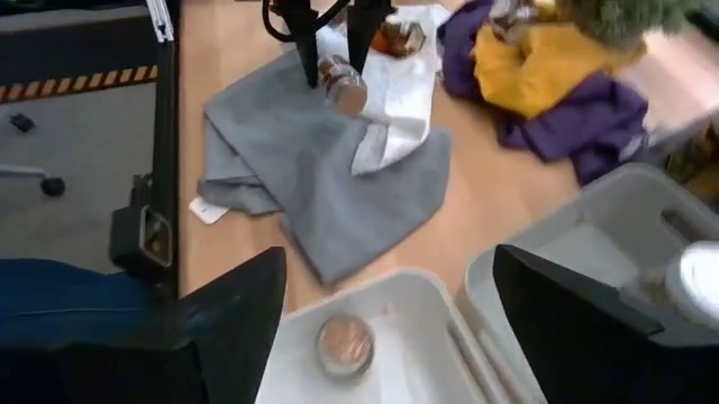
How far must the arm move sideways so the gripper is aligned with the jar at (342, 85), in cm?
left by 2.3 cm

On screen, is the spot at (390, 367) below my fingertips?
yes

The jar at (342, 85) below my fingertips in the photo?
no

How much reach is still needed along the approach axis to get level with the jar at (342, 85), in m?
0.245 m

